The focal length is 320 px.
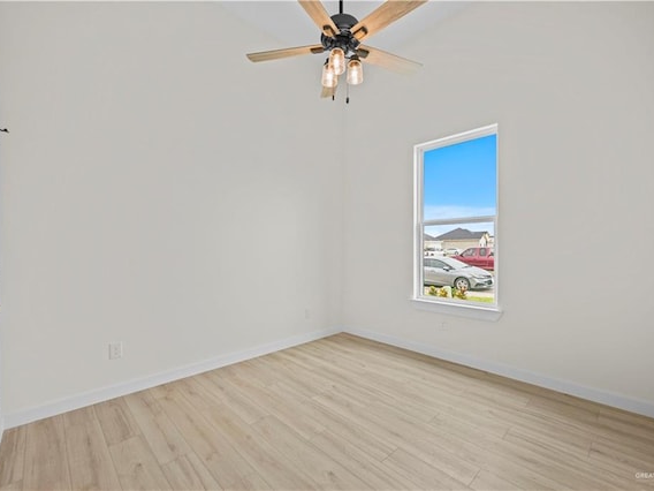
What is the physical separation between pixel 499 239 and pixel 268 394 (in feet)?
8.09

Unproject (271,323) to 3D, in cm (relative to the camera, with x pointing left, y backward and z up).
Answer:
(63, -365, -88)

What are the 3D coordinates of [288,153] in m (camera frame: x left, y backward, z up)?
(0.45, -3.80, 1.09)

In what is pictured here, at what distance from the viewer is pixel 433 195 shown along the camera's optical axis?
11.7 ft

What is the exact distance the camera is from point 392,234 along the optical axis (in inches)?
152

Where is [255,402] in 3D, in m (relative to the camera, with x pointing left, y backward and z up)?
(0.55, -2.48, -1.21)

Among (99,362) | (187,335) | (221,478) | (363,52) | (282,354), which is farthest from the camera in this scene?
(282,354)

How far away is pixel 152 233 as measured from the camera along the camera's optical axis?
9.17ft

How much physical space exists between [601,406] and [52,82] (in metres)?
4.67

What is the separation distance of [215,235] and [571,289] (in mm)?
3168

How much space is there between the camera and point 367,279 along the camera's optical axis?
412cm

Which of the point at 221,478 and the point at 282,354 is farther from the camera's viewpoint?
the point at 282,354

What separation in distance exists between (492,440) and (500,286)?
1410 mm

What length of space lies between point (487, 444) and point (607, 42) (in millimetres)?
2986

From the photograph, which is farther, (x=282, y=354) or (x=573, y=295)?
(x=282, y=354)

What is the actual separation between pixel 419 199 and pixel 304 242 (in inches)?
57.9

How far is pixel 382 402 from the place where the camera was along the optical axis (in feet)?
8.07

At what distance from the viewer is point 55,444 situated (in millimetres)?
2003

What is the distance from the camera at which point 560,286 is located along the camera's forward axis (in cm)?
259

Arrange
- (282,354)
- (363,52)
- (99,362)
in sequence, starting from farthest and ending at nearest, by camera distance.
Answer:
(282,354)
(99,362)
(363,52)

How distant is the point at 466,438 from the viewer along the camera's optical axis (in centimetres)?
200

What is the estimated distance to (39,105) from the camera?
7.53ft
